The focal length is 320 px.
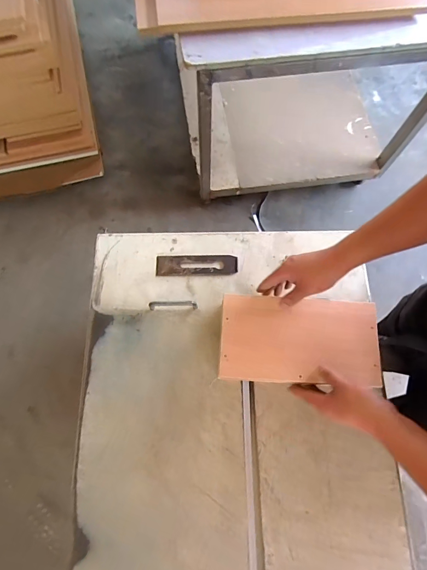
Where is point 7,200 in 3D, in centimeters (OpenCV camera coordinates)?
(-88.6, -36.1, 138.5)

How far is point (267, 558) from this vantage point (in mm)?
523

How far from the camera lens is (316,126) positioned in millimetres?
1311

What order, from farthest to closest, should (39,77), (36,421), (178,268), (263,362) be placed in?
(36,421), (39,77), (178,268), (263,362)

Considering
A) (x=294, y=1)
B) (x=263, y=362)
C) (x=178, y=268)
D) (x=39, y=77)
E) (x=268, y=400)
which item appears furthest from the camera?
(x=39, y=77)

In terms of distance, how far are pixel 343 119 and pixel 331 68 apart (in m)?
0.571

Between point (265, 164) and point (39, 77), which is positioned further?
point (265, 164)

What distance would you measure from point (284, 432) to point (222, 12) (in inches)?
37.94

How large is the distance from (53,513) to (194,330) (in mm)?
1042

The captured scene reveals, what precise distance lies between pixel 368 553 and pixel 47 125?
149.7 cm

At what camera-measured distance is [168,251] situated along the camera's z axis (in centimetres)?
67.1

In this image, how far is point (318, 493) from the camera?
0.550m

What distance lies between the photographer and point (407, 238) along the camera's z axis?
0.444 meters

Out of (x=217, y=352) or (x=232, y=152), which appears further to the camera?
(x=232, y=152)

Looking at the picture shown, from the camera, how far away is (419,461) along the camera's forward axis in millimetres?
376

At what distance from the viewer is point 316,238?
0.684 metres

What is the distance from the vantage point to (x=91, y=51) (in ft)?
5.233

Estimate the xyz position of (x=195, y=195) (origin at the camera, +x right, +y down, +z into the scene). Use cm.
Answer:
(-8.4, -41.1, 147.9)

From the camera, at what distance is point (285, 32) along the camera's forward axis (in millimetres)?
782

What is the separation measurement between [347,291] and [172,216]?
971 millimetres

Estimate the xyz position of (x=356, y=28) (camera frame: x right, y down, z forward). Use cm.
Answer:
(35.7, -64.0, 80.3)

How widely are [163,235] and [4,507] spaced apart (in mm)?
1202

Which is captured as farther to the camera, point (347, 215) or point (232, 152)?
point (347, 215)
